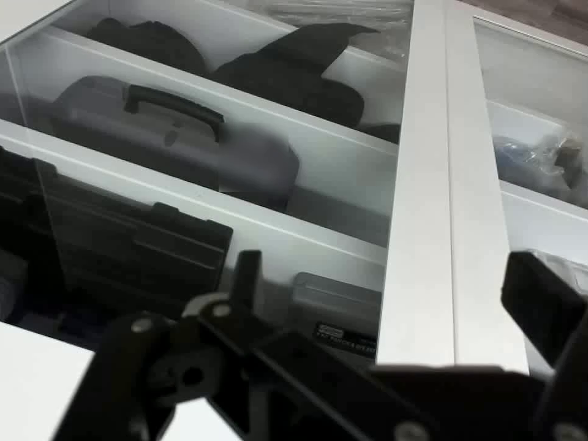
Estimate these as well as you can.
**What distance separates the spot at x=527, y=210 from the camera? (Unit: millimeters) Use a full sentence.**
The depth of the spot at x=527, y=210 is 657 mm.

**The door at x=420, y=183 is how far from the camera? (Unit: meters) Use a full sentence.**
Seen from the camera, the door at x=420, y=183 lies at a depth of 0.503 m.

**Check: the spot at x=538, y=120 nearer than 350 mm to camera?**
no

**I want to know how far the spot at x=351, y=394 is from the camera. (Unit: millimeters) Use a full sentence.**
The spot at x=351, y=394 lies at roughly 79 mm from the camera.

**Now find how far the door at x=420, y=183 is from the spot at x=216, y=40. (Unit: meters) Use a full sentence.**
The direct distance between the spot at x=216, y=40 and the door at x=420, y=183 works out to 0.548 m.

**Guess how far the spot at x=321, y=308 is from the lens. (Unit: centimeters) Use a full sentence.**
In camera coordinates, the spot at x=321, y=308 has a depth of 50.4 cm.

